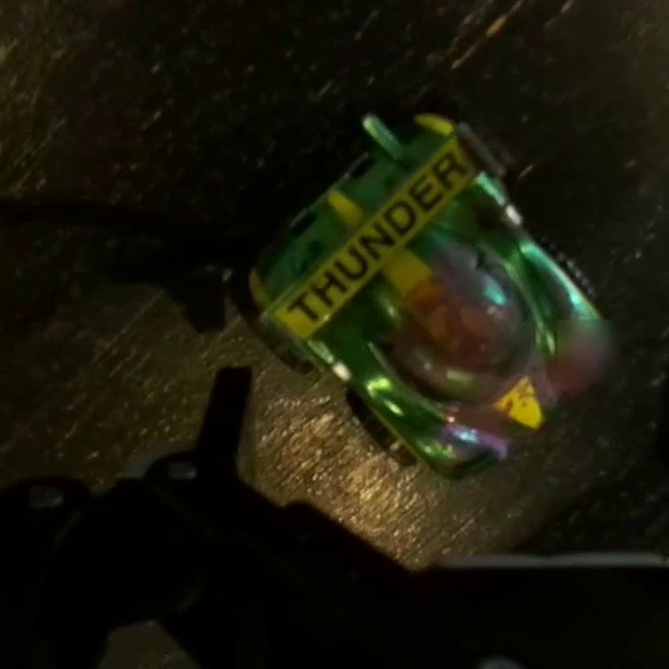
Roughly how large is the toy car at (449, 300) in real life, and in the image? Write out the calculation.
Actual span: about 6.9 cm
Edge pixels: (319, 197), (567, 394)
Span in the image = sqrt((567 - 319)^2 + (394 - 197)^2) = 317 px
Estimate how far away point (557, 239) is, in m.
0.192
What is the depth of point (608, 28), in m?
0.181
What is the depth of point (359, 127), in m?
0.180
